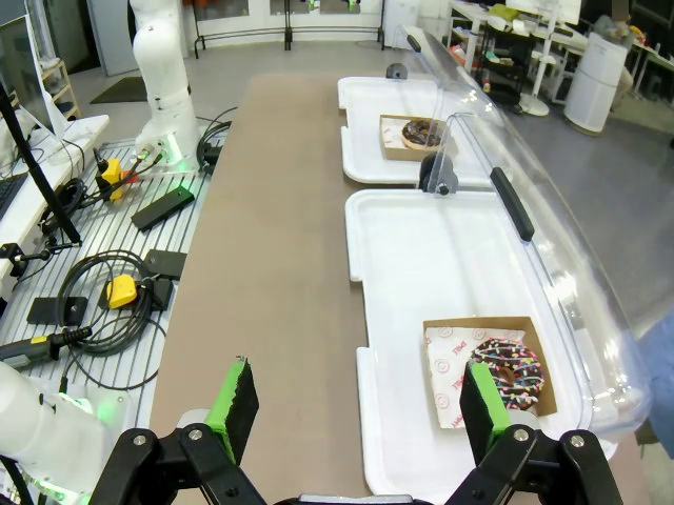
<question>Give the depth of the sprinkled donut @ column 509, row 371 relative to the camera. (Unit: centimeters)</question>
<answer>Depth: 37.7 cm.</answer>
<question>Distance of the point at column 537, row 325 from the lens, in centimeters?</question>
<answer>About 44.4 cm from the camera.</answer>
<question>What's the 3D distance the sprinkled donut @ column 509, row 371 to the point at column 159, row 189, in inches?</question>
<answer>Close to 33.7 in.</answer>
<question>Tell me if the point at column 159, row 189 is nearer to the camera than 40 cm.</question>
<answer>No</answer>
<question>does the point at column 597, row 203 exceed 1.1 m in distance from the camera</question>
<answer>Yes</answer>
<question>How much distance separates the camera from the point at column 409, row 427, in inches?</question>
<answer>About 14.6 in.</answer>
